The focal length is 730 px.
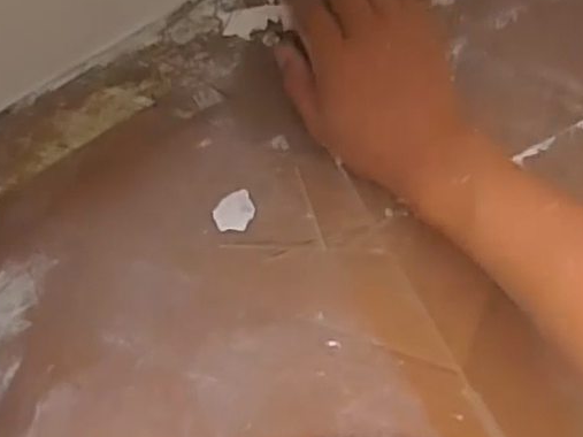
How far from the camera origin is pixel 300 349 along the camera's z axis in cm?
52.6

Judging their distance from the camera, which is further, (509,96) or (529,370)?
(529,370)

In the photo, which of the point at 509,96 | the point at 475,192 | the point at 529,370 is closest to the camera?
the point at 475,192

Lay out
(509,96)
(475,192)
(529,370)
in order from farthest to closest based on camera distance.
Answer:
(529,370), (509,96), (475,192)

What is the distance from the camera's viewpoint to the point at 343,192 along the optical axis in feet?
1.72

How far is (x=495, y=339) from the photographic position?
0.58 metres

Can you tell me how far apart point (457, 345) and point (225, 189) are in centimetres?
19.8

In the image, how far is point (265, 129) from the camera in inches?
20.66

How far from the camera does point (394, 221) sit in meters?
0.53

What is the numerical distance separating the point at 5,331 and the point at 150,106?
198 millimetres

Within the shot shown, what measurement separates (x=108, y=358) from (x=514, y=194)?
30.3 centimetres

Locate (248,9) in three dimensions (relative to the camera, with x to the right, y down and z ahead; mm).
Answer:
(-31, -148, 519)

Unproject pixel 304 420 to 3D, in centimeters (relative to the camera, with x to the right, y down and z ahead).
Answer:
(0.9, 14.6, 53.5)

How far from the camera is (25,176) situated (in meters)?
0.52

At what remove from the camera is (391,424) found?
539 mm

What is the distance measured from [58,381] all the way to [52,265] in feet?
0.28

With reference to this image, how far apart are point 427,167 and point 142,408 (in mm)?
267

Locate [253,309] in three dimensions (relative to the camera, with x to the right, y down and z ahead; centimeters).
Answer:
(-2.7, 6.5, 52.2)

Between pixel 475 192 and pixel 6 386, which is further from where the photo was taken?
pixel 6 386

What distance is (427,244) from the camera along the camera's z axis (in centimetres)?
52.6

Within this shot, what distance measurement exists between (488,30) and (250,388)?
0.30 metres

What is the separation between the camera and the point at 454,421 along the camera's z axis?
1.746 feet
